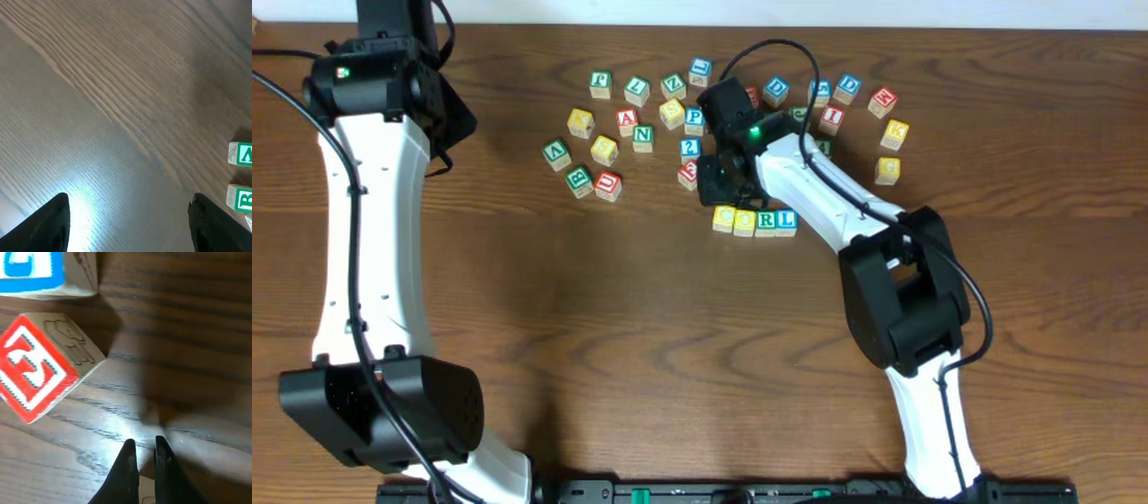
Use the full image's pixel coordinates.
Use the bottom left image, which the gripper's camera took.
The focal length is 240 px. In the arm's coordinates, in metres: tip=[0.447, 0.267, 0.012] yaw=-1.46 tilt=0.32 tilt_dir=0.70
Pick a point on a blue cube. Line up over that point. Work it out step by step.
Blue cube: pixel (19, 265)
Spot straight below the gripper: (145, 439)
Gap right in the image ≈ -0.035 m
Gap up in the image ≈ 0.071 m
Image right, in the arm's axes = (cos(yaw), sin(yaw)) = (cos(-1.46), sin(-1.46)) = (0.111, -0.994)
Image up, in the arm's axes = (-sin(yaw), cos(yaw)) = (0.994, 0.111)
Move = gap right · image right + gap up · image up = -0.035 · (0.111, -0.994) + 0.071 · (0.994, 0.111) = (0.067, 0.043) m
Goal = tip + move = (0.447, 0.267) + (0.067, 0.043) = (0.514, 0.310) m
Length of the move = √(0.067² + 0.043²) = 0.080 m
Lined up to begin with (within 0.02 m)? 0.080 ≥ 0.02, so no
